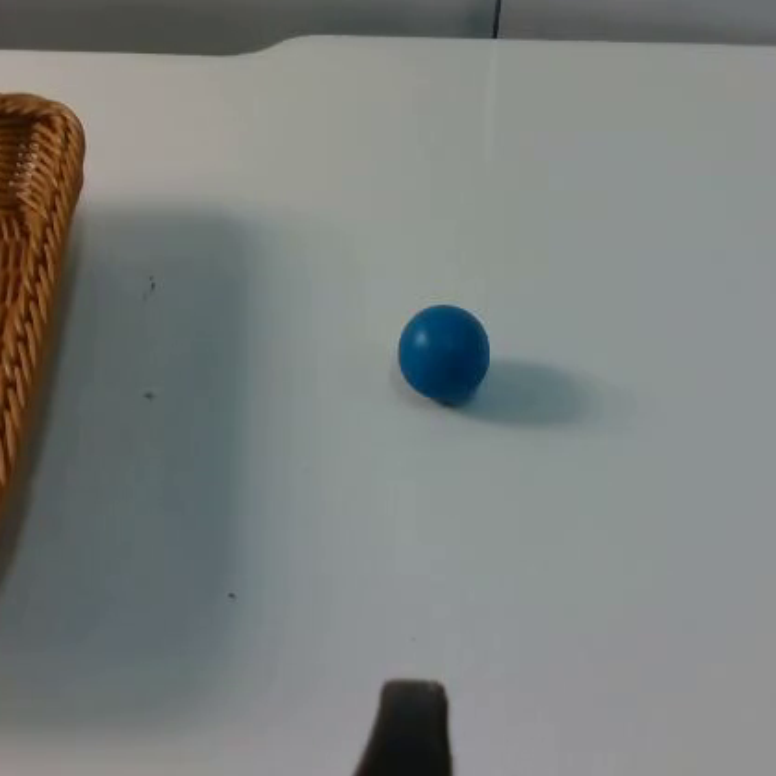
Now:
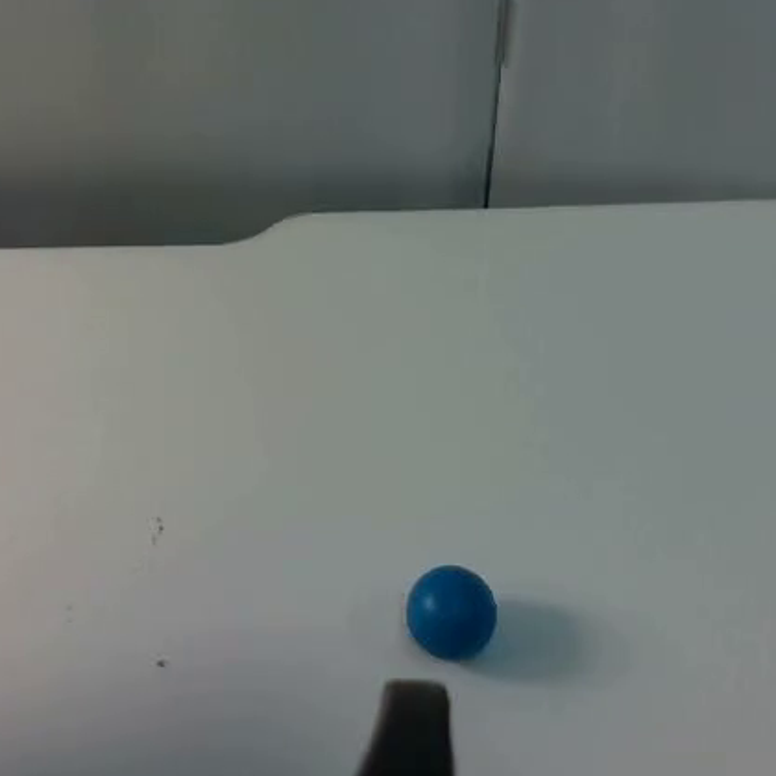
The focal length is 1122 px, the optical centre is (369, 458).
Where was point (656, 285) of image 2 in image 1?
[661, 111]
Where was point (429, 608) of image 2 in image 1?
[421, 344]
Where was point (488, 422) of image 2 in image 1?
[488, 214]
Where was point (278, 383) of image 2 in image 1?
[278, 172]
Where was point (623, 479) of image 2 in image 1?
[621, 267]
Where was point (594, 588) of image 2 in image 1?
[587, 355]
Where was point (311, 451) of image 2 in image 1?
[309, 230]
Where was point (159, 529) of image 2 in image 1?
[152, 285]
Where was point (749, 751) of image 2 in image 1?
[737, 494]
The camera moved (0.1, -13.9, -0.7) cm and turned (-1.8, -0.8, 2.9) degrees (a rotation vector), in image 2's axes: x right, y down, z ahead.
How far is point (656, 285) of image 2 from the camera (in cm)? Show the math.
In image 1: (661, 111)
Lens distortion: small
Corrected for the turn = (661, 111) rotated by (1.8, 0.8, -2.9) degrees = (662, 56)
Disparity in y = 56 − 285 = -229 px
Pixels from centre = 56 − 458 = -402 px
Depth = (focal length × move down − pixels from centre × move ahead) ÷ disparity = (1122 × (-13.9) − (-402) × (-0.7)) ÷ (-229) = (-15595.8 − 281.4) ÷ (-229) = -15877.2 ÷ (-229) = 69.3 cm
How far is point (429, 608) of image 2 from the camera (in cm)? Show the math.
In image 1: (421, 344)
Lens distortion: small
Corrected for the turn = (421, 344) rotated by (1.8, 0.8, -2.9) degrees = (430, 305)
Disparity in y = 305 − 608 = -303 px
Pixels from centre = 305 − 458 = -153 px
Depth = (focal length × move down − pixels from centre × move ahead) ÷ disparity = (1122 × (-13.9) − (-153) × (-0.7)) ÷ (-303) = (-15595.8 − 107.1) ÷ (-303) = -15702.9 ÷ (-303) = 51.8 cm
